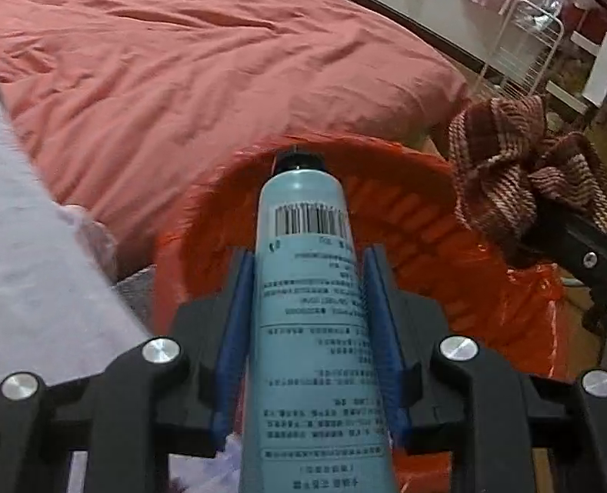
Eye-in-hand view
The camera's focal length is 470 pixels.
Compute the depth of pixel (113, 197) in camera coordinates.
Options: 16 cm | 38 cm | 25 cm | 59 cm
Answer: 59 cm
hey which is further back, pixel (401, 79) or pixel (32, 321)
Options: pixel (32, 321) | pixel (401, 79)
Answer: pixel (401, 79)
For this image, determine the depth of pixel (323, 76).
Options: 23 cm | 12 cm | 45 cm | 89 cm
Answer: 89 cm
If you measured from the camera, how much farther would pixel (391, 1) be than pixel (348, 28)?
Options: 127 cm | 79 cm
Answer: 127 cm
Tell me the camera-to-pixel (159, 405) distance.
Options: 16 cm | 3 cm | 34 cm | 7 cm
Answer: 7 cm
